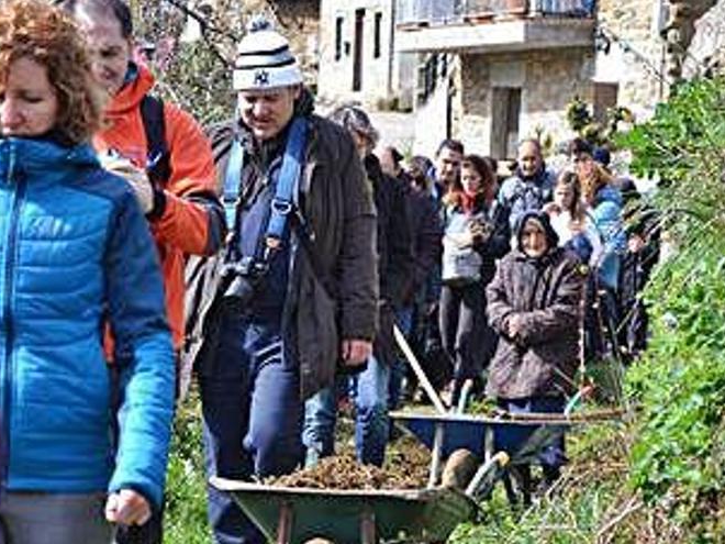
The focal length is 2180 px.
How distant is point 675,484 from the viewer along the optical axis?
19.9ft

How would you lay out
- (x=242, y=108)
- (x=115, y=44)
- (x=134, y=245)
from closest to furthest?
(x=134, y=245), (x=115, y=44), (x=242, y=108)

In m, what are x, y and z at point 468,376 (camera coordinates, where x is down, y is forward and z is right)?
(0.71, 14.78, 0.72)

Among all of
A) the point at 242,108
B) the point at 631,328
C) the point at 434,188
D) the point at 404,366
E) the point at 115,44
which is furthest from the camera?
the point at 434,188

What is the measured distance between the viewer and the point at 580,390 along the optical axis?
9.97 metres

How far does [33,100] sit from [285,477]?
2.72 meters

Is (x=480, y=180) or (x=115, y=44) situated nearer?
(x=115, y=44)

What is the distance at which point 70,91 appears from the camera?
15.8 ft

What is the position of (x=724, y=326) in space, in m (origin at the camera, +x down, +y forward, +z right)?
(0.16, 6.39, 1.06)

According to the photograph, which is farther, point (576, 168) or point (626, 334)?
point (576, 168)

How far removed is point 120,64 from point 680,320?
75.3 inches

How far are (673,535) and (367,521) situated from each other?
1.64 meters

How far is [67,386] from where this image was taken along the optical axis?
4747mm

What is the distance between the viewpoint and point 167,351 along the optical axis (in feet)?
15.7

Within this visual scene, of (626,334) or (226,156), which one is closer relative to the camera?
(226,156)

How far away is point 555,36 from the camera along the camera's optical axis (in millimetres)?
40630

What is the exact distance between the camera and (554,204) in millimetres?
14631

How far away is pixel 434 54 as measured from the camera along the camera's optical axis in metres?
47.1

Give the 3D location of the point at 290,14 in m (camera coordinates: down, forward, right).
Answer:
(-6.96, 59.20, -1.95)

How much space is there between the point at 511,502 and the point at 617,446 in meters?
2.23

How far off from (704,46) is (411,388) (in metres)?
6.50

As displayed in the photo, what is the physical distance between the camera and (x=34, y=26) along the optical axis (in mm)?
4791

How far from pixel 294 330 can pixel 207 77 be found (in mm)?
14129
